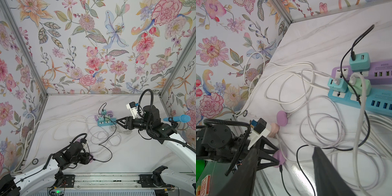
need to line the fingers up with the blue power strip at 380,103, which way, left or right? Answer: Right
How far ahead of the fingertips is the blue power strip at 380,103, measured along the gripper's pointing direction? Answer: 15.6 centimetres
